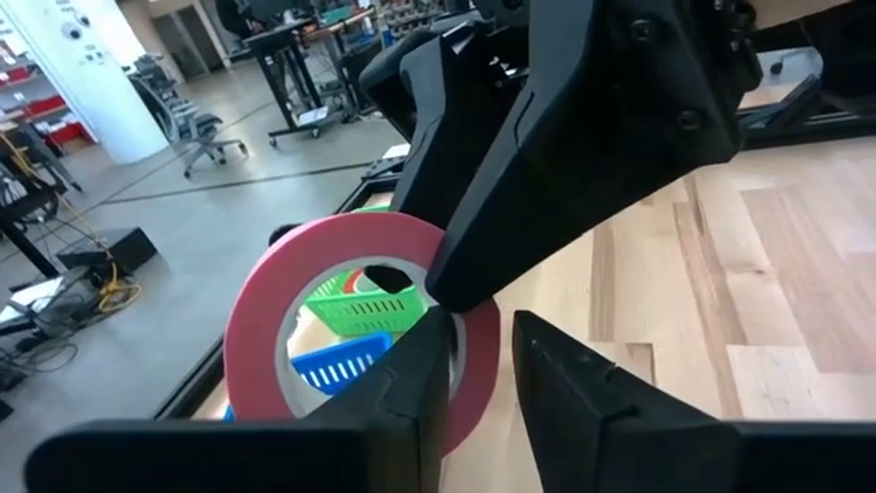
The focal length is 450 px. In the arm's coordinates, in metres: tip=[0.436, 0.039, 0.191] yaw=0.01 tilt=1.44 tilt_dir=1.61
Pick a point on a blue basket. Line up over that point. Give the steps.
Blue basket: pixel (330, 367)
Where the gripper would land: (482, 328)
Gap right in the image ≈ -0.121 m
Gap up in the image ≈ 0.151 m (as if seen from straight overhead; perspective puts the point's pixel below the landing spot)
Image right, in the arm's axes = (cos(yaw), sin(yaw)) = (cos(0.01), sin(0.01)) = (1.000, 0.010)
Image up, in the arm's axes = (-sin(yaw), cos(yaw)) = (-0.010, 1.000)
Move = gap right * image right + gap up * image up = -0.121 * (1.000, 0.010) + 0.151 * (-0.010, 1.000) = (-0.123, 0.150) m
New position = tip + move = (0.436, 0.039) + (-0.123, 0.150) = (0.313, 0.189) m
Length of the move = sqrt((-0.123)^2 + 0.150^2) = 0.194 m
Lined up already (within 0.02 m)? 0.194 >= 0.02, so no
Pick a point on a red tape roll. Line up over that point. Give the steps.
Red tape roll: pixel (345, 241)
Where the gripper would land: (482, 328)
Gap right in the image ≈ -0.022 m
Gap up in the image ≈ -0.007 m (as if seen from straight overhead; perspective puts the point's pixel above the landing spot)
Image right, in the arm's axes = (cos(yaw), sin(yaw)) = (cos(0.01), sin(0.01)) = (1.000, 0.010)
Image up, in the arm's axes = (-sin(yaw), cos(yaw)) = (-0.010, 1.000)
Move = gap right * image right + gap up * image up = -0.022 * (1.000, 0.010) + (-0.007) * (-0.010, 1.000) = (-0.022, -0.007) m
New position = tip + move = (0.436, 0.039) + (-0.022, -0.007) = (0.414, 0.032) m
Length of the move = sqrt((-0.022)^2 + (-0.007)^2) = 0.023 m
Lined up already (within 0.02 m)? 0.023 >= 0.02, so no
